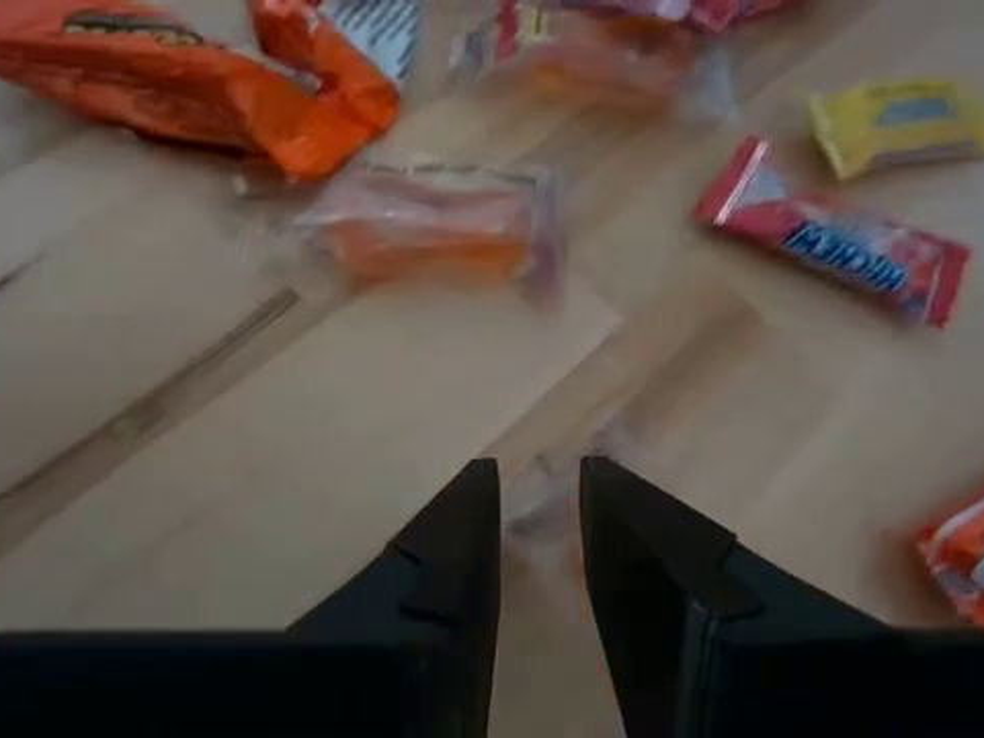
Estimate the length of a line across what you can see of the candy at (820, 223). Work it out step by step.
True size ~ 6.1 cm
Endpoints: (720, 175), (958, 290)
Size in pixels = sqrt((958 - 720)**2 + (290 - 175)**2) = 264 px
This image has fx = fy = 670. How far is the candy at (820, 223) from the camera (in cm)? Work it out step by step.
Depth = focal length * true size / size in pixels = 670 * 6.1 / 264 = 15.5 cm
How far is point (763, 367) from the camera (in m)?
0.15
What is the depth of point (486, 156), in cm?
15.7
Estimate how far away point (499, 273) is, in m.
0.15
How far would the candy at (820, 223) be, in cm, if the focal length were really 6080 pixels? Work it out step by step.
Depth = focal length * true size / size in pixels = 6080 * 6.1 / 264 = 140.5 cm
